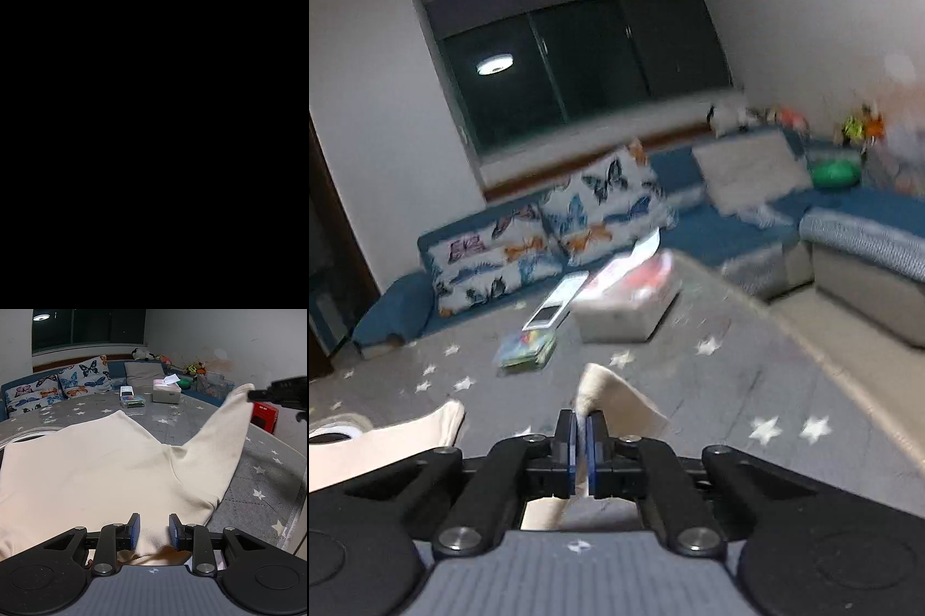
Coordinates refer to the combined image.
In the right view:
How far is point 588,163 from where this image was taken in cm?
242.8

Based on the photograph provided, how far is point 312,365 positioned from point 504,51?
8.594 feet

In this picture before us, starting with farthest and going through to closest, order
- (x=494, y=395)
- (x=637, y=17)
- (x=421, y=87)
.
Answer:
1. (x=637, y=17)
2. (x=421, y=87)
3. (x=494, y=395)

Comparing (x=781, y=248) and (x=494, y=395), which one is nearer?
(x=494, y=395)

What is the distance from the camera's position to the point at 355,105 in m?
1.739

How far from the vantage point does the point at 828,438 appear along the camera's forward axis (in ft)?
0.804

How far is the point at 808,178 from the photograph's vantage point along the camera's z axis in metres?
2.000

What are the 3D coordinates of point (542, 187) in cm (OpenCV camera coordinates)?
(-39.8, -65.8, 213.8)

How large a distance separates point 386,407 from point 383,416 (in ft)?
0.068

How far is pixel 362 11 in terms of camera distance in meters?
1.542

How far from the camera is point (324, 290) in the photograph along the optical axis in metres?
3.009

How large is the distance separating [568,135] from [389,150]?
3.817 ft

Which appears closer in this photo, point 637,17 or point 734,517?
point 734,517

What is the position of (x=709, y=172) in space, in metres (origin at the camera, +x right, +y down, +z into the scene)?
(0.516, -0.734, 2.103)

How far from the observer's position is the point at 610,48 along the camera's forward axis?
8.568 feet

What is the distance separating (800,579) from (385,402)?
21.89 inches

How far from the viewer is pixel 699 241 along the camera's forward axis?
174.9 cm

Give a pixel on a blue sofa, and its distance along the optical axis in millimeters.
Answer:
(880, 238), 1199 millimeters
